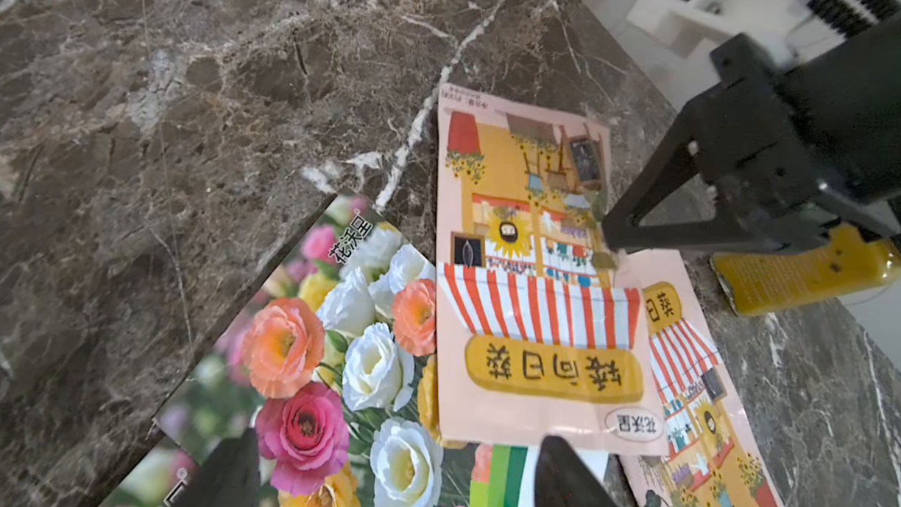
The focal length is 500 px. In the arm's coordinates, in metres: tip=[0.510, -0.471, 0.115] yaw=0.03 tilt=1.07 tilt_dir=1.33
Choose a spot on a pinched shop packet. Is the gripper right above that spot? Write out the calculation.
Pinched shop packet: at (532, 292)
Going straight down, the gripper lands at: (270, 478)
Offset right in the image ≈ 0.124 m
Offset up in the image ≈ 0.079 m
Image right, in the arm's axes = (cos(yaw), sin(yaw)) = (cos(0.03), sin(0.03)) = (1.000, 0.030)
Image up, in the arm's axes = (-sin(yaw), cos(yaw)) = (-0.030, 1.000)
Move = offset right × image right + offset up × image up = 0.124 × (1.000, 0.030) + 0.079 × (-0.030, 1.000) = (0.122, 0.083) m
Target = tip + move = (0.510, -0.471) + (0.122, 0.083) = (0.632, -0.388) m
Distance to move = √(0.122² + 0.083²) = 0.148 m
Lined up (within 0.02 m)? 0.148 ≥ 0.02, so no
